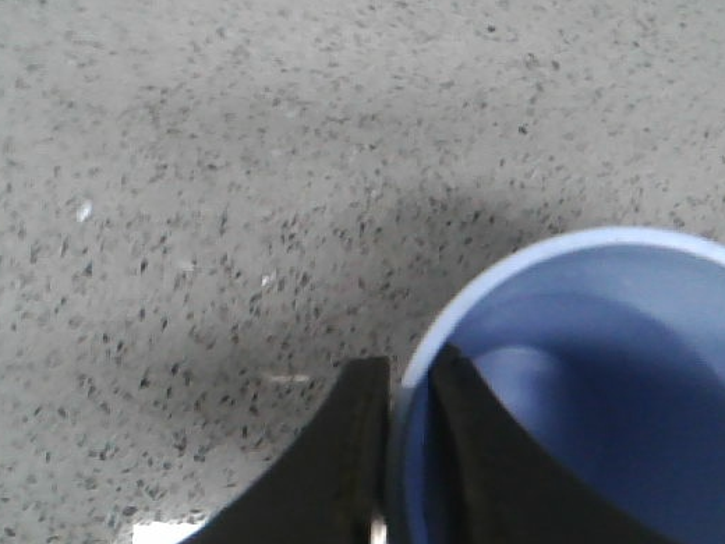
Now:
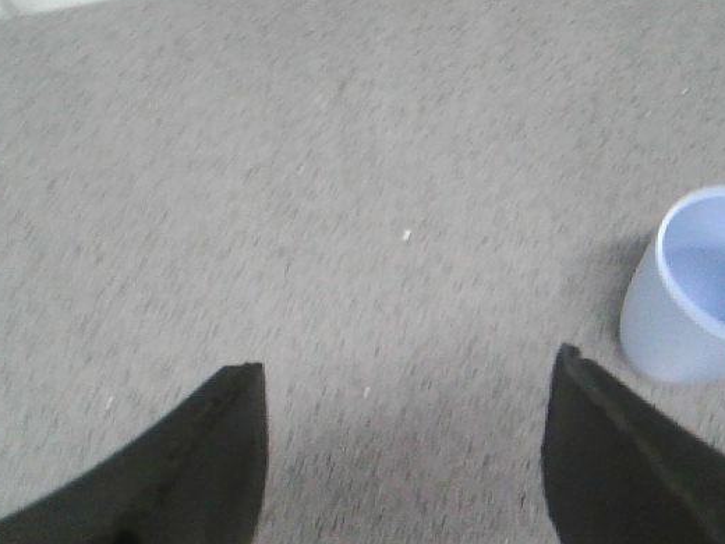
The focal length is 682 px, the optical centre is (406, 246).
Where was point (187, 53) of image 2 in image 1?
out of view
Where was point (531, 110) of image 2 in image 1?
out of view
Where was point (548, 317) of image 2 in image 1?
out of view
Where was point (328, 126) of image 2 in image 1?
out of view
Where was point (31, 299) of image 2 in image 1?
[76, 25]
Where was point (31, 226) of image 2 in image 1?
out of view
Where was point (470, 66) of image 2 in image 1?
out of view
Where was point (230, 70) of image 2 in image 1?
out of view
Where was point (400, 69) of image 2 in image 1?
out of view
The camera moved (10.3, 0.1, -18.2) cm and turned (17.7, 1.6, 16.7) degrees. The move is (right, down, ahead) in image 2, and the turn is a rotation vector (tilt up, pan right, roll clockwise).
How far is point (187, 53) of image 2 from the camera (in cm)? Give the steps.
In image 1: out of view, so can't triangulate
Depth ≈ 49.2 cm
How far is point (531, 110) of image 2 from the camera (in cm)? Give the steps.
In image 1: out of view, so can't triangulate
Depth ≈ 47.1 cm
